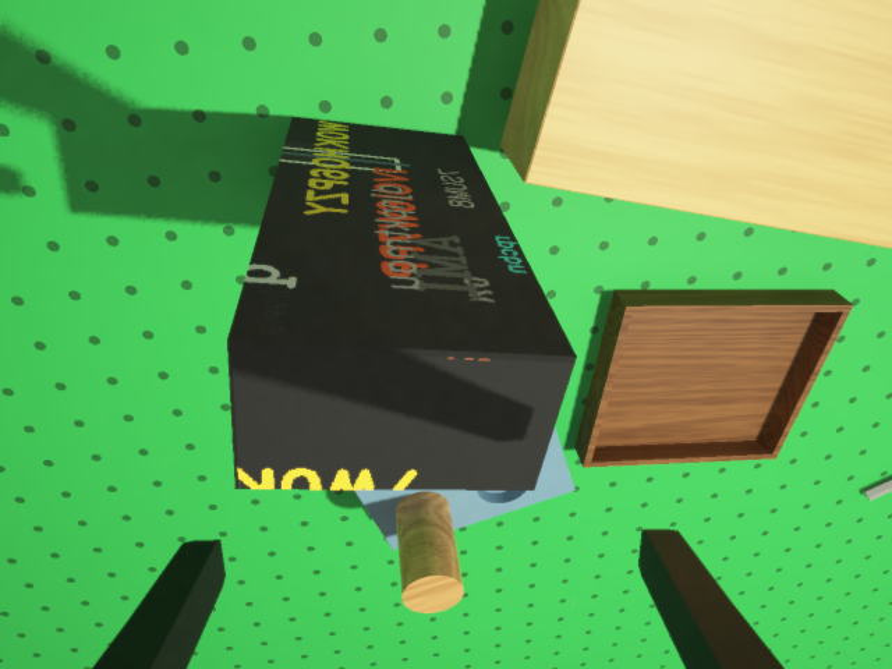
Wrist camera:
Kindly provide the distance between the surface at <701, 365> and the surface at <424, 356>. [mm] 219 mm
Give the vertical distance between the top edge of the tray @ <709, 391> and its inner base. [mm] 10 mm
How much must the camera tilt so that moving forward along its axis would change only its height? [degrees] 35 deg
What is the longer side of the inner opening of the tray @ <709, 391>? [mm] 95 mm
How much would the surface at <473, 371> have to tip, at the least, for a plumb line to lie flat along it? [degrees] 90 deg
